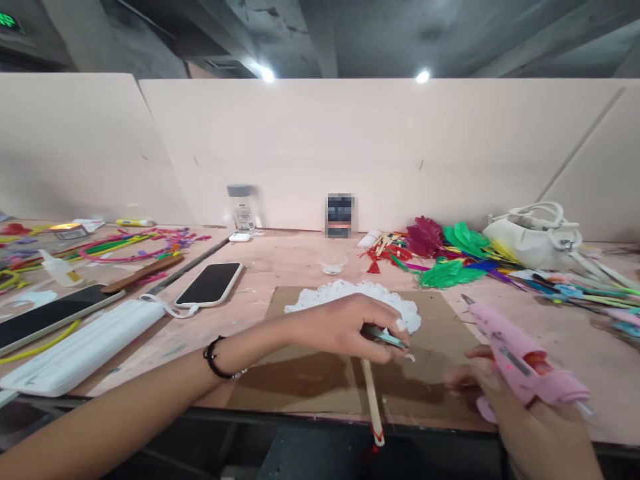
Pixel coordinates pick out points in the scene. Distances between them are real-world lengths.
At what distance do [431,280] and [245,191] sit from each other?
57.8 cm

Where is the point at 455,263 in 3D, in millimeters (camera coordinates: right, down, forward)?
(315, 71, 471)

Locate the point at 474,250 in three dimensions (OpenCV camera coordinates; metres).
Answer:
(0.398, 0.034, 0.521)

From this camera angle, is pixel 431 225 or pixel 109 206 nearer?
pixel 431 225

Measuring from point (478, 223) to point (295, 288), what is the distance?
2.047ft

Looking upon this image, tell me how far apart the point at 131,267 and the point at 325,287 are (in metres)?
0.451

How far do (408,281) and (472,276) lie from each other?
0.149 meters

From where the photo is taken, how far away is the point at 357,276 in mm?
463

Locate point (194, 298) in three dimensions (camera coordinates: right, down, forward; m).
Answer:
(-0.218, 0.135, 0.386)

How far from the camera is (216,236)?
0.691 metres

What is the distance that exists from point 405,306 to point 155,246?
2.131 feet

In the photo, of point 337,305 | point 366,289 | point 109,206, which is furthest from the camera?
point 109,206

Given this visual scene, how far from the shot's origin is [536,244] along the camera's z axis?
0.450m

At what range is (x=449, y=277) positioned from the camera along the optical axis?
441mm

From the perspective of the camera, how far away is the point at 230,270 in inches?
18.63

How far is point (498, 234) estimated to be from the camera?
547 millimetres

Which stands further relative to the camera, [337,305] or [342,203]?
[342,203]

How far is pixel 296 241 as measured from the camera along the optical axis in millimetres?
651

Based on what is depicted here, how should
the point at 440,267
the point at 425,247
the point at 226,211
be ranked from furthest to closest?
the point at 226,211 → the point at 425,247 → the point at 440,267

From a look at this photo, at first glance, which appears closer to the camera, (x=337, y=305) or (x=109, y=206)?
(x=337, y=305)

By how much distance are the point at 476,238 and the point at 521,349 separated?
483 millimetres

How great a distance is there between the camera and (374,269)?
488 millimetres

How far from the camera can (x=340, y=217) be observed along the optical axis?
649mm
